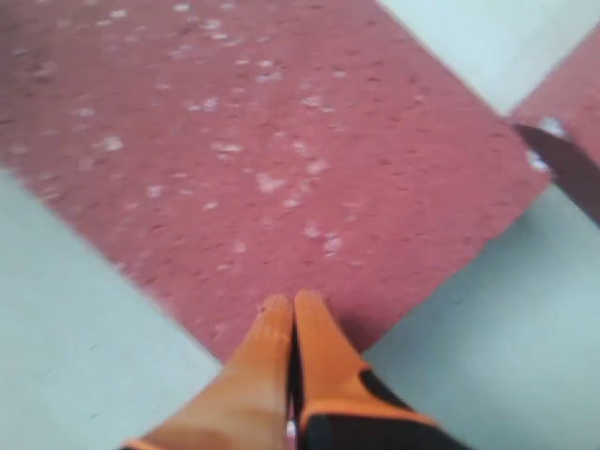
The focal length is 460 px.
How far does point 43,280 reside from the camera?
0.206 meters

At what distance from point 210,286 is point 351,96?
0.065 m

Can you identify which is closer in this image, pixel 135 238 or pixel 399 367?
pixel 135 238

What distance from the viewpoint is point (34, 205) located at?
0.201 metres

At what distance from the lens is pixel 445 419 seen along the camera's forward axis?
17.1 cm

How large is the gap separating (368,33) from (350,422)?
0.311ft

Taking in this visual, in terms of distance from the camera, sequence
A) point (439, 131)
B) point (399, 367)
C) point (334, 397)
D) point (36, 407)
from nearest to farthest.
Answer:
1. point (334, 397)
2. point (439, 131)
3. point (399, 367)
4. point (36, 407)

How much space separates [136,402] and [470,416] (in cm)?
14.2

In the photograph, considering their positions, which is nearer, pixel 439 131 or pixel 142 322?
pixel 439 131

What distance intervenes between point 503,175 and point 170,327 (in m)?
0.150

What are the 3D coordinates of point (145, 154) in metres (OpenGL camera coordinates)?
(-0.042, 0.014, -0.129)

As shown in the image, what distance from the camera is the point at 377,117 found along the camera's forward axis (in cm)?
12.3

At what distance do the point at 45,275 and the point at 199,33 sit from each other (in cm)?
14.0

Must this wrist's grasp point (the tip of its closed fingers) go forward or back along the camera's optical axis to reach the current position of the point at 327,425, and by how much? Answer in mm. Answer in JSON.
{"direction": "back", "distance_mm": 56}

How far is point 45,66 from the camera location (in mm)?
129

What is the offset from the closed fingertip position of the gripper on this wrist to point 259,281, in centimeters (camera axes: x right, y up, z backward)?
(-1.0, 1.0, -0.9)

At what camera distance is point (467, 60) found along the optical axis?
0.154 metres

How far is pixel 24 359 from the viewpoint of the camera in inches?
8.38

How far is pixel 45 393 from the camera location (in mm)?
214

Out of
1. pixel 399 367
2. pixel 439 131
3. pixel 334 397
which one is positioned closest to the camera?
pixel 334 397

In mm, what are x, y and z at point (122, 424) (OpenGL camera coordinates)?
(-80, -100, -213)

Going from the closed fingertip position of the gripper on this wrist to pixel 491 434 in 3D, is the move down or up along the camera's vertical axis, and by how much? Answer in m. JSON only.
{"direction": "down", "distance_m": 0.051}

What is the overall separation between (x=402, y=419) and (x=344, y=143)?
74 mm

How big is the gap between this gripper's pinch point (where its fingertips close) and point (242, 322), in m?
0.019

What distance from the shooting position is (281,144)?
126mm

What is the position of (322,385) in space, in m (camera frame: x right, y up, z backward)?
(0.004, -0.030, -0.076)

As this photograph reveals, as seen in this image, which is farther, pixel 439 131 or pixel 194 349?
pixel 194 349
